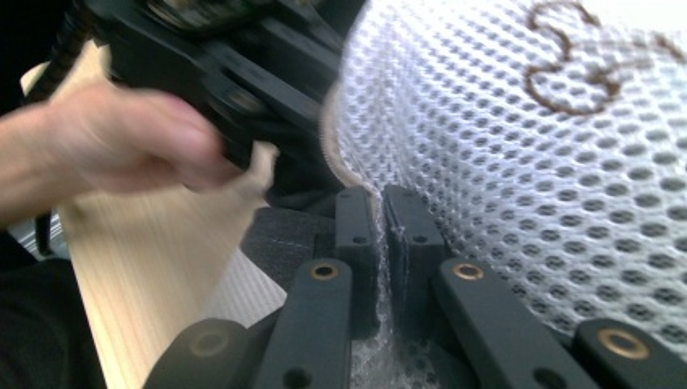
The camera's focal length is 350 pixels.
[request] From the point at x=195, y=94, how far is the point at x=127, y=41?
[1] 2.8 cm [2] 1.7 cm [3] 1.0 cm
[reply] [1] 2.8 cm
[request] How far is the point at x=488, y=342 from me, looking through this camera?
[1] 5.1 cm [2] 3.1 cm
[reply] [1] 5.1 cm
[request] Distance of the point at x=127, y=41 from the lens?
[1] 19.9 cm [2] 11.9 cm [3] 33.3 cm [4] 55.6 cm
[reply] [2] 11.9 cm
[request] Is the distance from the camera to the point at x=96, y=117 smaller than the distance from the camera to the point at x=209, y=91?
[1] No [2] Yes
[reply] [1] No
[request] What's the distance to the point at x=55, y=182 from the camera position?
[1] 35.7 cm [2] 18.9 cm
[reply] [2] 18.9 cm
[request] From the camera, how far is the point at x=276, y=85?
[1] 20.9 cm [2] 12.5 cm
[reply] [2] 12.5 cm
